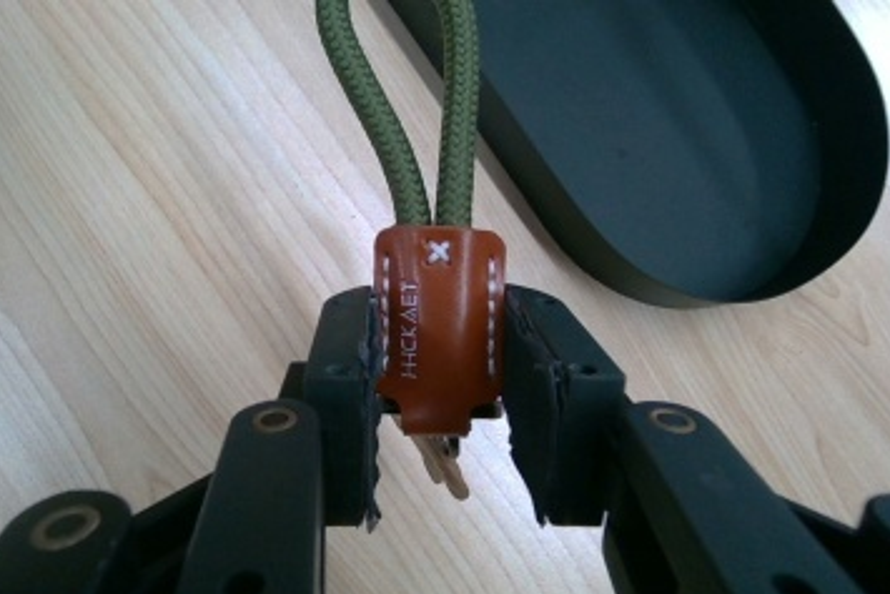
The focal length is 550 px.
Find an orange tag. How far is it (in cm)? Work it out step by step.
Position in the image: (439, 261)
Opposite edges: (436, 435), (440, 227)
Span in pixels = √((440 - 436)² + (435 - 227)²) = 208 px
Physical span ≈ 3.5 cm
Depth = focal length × physical span / span in pixels = 550 × 3.5 / 208 = 9.3 cm
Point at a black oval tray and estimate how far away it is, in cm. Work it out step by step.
Position in the image: (683, 126)
Opposite edges: (495, 152), (886, 152)
Span in pixels = 886 - 495 = 391 px
Physical span ≈ 16.6 cm
Depth = focal length × physical span / span in pixels = 550 × 16.6 / 391 = 23.4 cm
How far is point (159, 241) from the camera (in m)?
0.209
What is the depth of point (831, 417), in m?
0.241
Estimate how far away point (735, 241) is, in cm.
24.3
